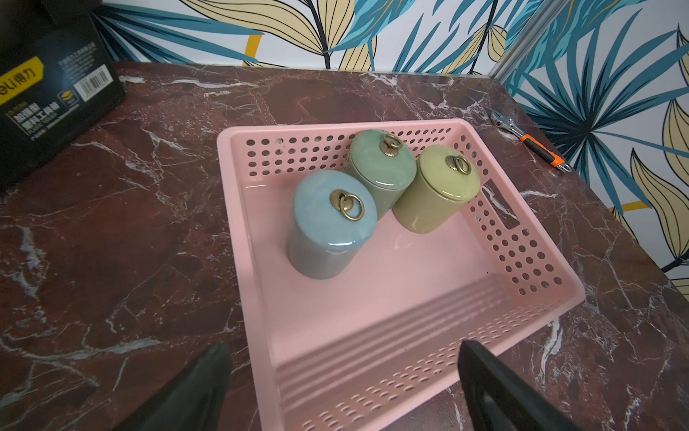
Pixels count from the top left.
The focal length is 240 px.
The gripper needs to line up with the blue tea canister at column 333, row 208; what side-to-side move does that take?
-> 0.9 centimeters to the left
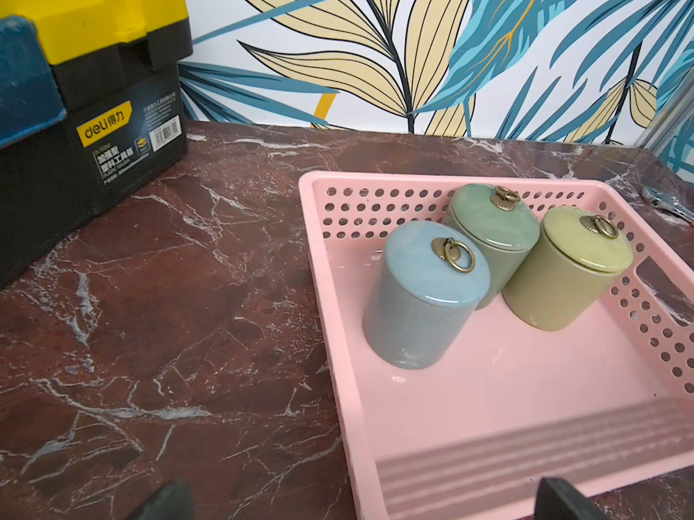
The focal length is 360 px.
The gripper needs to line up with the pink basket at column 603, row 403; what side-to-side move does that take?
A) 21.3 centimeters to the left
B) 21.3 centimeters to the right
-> B) 21.3 centimeters to the right
